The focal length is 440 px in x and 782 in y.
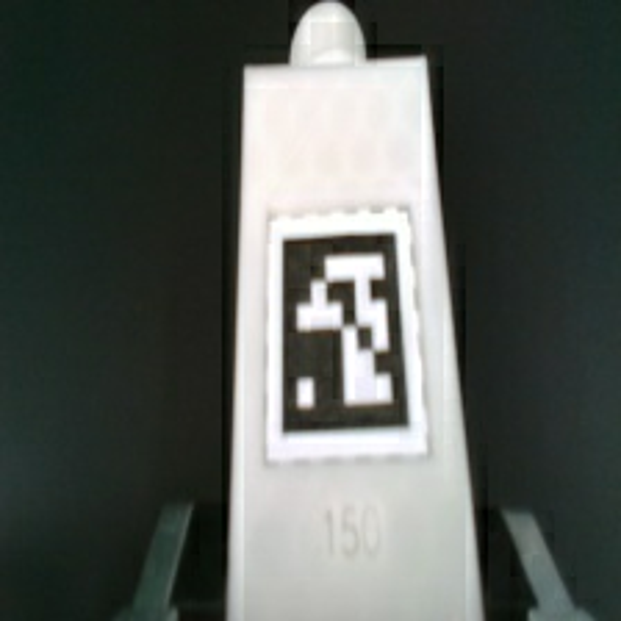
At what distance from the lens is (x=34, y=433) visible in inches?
4.19

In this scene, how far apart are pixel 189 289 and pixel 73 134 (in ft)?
0.156

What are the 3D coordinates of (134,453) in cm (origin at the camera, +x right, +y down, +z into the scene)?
(-4.3, 2.0, 10.5)

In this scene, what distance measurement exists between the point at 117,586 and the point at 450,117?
0.110m

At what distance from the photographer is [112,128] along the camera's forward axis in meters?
0.128

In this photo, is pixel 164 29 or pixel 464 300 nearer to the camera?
pixel 464 300

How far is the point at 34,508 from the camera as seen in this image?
10.2 centimetres

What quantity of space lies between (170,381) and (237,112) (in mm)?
48

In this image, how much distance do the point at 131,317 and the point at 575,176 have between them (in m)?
0.122

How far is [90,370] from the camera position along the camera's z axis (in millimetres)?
110

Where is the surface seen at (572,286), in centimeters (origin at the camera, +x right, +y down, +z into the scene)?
(6.7, -0.3, 11.5)

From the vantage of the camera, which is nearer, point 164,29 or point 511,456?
point 511,456

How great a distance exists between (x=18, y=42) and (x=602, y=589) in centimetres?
18.2

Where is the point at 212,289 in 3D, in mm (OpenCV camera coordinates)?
(-27, -2, 114)

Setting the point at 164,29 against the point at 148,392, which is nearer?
the point at 148,392

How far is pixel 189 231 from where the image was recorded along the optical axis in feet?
0.390

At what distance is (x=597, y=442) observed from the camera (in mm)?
104

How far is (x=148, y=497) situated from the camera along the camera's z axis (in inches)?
4.01

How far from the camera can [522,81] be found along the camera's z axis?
13.1 centimetres

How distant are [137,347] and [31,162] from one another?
49mm

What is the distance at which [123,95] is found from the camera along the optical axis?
13.1 centimetres
